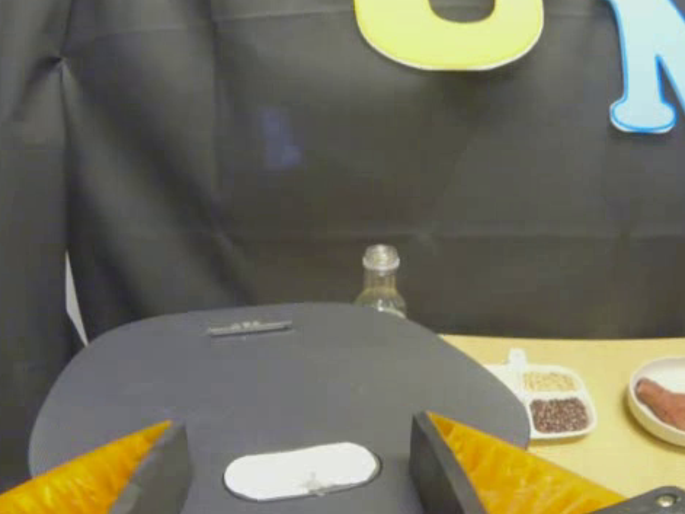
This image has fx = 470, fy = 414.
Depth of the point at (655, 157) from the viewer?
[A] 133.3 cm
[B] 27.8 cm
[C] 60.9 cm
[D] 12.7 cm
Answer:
C
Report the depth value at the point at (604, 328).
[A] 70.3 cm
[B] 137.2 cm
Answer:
A
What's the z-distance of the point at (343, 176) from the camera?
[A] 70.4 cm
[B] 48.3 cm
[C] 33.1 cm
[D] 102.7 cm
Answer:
A
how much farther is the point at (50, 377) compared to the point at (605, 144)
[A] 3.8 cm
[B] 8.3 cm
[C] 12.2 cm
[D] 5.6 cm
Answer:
C
